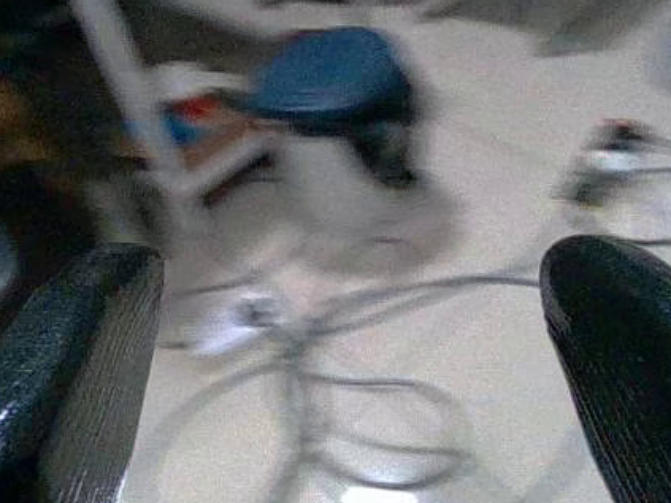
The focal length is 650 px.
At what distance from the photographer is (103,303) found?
75 millimetres

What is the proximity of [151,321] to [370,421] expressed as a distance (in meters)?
0.832

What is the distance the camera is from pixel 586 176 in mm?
1076

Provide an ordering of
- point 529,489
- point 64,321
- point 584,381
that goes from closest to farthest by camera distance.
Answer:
point 64,321 → point 584,381 → point 529,489

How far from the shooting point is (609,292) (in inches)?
3.29

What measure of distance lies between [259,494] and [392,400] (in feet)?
0.703

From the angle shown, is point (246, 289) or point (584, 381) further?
point (246, 289)

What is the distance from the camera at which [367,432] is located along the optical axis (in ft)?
2.924

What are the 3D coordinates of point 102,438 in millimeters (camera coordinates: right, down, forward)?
(-26, 21, 73)

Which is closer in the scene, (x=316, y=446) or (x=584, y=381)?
(x=584, y=381)

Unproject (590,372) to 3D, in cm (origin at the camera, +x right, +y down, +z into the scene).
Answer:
(3.3, 1.6, 8.9)

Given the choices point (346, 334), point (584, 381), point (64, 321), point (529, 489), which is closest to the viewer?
point (64, 321)

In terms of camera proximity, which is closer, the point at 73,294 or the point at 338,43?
the point at 73,294

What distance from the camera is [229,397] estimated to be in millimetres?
965

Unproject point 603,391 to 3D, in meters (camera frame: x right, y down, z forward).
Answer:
(0.034, 0.018, 0.086)

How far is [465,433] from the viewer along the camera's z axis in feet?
2.842

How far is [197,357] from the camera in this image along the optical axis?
1021 mm

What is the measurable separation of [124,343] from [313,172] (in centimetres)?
96.0

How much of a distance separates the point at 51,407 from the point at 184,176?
1117 mm

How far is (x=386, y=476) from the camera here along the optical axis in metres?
0.851

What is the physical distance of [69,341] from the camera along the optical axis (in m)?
0.067

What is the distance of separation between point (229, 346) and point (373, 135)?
0.384 metres

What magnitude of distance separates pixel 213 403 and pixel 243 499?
15.2 centimetres
